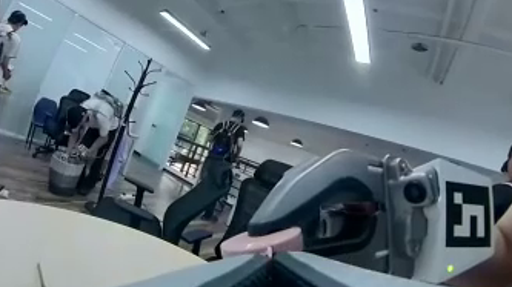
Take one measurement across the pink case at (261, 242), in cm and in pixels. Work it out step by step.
Actual span ≈ 4.8 cm
Edge pixels: (220, 247), (301, 239)
Apparent span = √((301 - 220)² + (247 - 239)²) = 81 px
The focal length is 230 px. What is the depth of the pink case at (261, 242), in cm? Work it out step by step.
Distance from the camera = focal length · actual span / apparent span = 230 · 4.8 / 81 = 13.6 cm
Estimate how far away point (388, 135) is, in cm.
368.1
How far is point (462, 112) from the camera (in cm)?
319.2
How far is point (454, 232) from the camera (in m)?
0.141
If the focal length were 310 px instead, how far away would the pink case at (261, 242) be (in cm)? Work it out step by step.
Distance from the camera = focal length · actual span / apparent span = 310 · 4.8 / 81 = 18.4 cm
